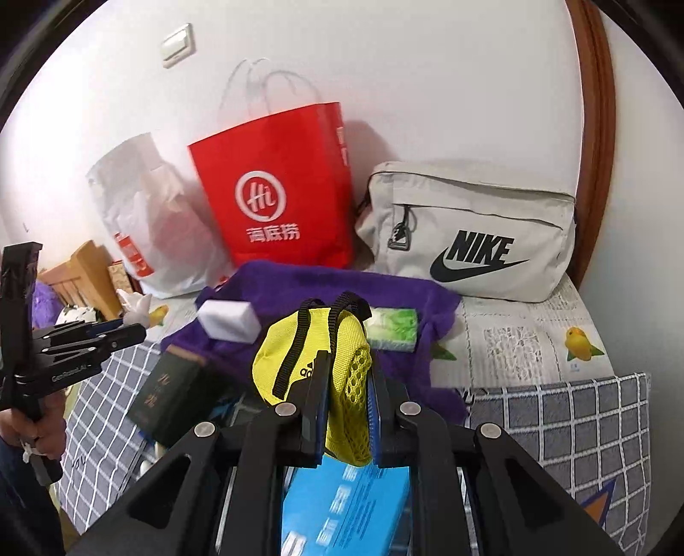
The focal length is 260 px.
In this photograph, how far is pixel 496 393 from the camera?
23.2cm

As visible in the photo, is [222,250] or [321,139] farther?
[222,250]

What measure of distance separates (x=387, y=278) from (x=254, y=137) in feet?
0.906

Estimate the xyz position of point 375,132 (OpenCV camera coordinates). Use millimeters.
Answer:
(48, -273, 395)

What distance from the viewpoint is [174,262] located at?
0.399m

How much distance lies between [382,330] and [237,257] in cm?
31.5

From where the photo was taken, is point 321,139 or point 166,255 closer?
point 321,139

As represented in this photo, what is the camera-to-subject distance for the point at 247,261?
46.3 cm

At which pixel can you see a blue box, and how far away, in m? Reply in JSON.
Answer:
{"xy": [342, 504], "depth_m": 0.143}

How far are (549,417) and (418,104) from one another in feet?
1.580

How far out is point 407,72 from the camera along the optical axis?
31.5 centimetres

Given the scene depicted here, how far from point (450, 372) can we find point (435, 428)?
9.44 inches

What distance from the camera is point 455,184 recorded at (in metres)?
0.314

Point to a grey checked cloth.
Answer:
(564, 424)

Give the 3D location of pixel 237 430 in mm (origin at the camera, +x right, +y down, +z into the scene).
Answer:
(-35, 44, 70)

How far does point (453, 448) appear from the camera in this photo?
6.3 cm

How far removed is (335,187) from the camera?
1.156 ft

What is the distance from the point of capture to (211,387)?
0.272m

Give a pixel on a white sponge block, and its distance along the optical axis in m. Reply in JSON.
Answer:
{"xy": [229, 320], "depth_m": 0.308}

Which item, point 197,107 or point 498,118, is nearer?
point 498,118
